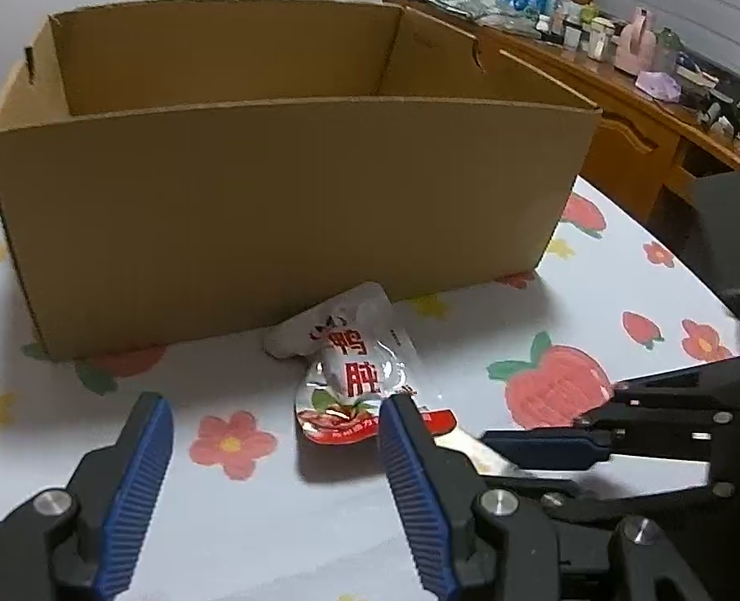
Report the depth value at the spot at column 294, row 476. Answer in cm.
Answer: Its depth is about 19.5 centimeters.
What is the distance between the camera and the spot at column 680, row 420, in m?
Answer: The camera is 0.165 meters from the spot at column 680, row 420.
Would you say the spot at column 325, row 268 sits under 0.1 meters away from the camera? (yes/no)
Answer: No.
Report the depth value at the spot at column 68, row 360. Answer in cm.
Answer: Looks like 20.6 centimeters.
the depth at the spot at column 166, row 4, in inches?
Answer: Depth: 12.0 inches.
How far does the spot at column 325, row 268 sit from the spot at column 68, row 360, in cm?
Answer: Somewhere around 13.3 centimeters.
